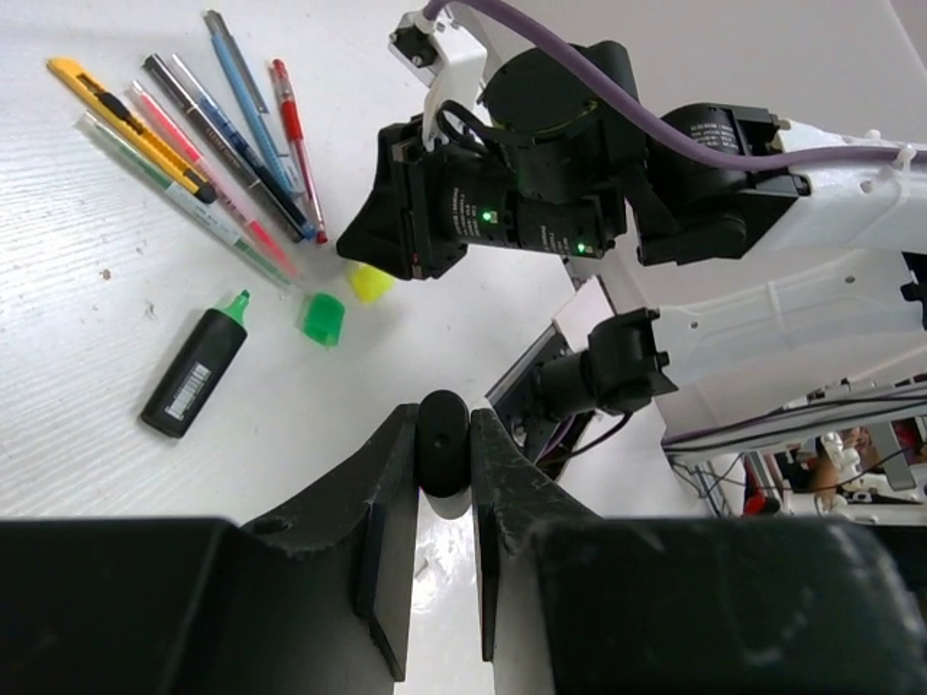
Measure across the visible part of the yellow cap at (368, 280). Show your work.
Physical size ~ 3.0 cm
Opposite edges: (355, 267), (382, 295)
Apparent size = sqrt((382 - 355)**2 + (295 - 267)**2) = 39 px
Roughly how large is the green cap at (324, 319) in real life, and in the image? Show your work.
Physical size ~ 3.4 cm
Opposite edges: (318, 342), (331, 296)
Apparent size = sqrt((331 - 318)**2 + (342 - 296)**2) = 48 px
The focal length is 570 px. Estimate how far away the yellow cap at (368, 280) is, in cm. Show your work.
Distance = focal length * physical size / apparent size = 570 * 3.0 / 39 = 43.8 cm
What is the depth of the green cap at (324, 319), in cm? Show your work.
Distance = focal length * physical size / apparent size = 570 * 3.4 / 48 = 40.4 cm
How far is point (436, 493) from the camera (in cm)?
13.0
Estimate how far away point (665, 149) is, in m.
0.293
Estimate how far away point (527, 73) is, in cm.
26.5
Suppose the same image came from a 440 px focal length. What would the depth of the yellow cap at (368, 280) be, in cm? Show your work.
Distance = focal length * physical size / apparent size = 440 * 3.0 / 39 = 33.8 cm
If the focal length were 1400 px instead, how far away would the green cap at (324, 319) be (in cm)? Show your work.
Distance = focal length * physical size / apparent size = 1400 * 3.4 / 48 = 99.2 cm
